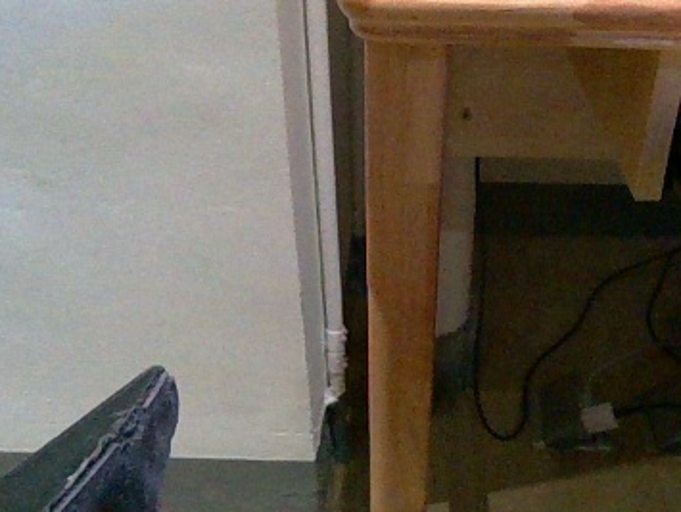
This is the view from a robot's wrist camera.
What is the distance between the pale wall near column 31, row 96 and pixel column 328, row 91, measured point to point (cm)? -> 27 centimeters
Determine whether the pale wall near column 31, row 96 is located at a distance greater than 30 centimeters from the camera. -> Yep
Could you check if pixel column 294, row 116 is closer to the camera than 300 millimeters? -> Nope
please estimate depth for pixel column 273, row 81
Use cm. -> 67 centimeters
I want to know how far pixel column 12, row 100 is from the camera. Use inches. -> 27 inches
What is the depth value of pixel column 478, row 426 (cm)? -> 106 centimeters
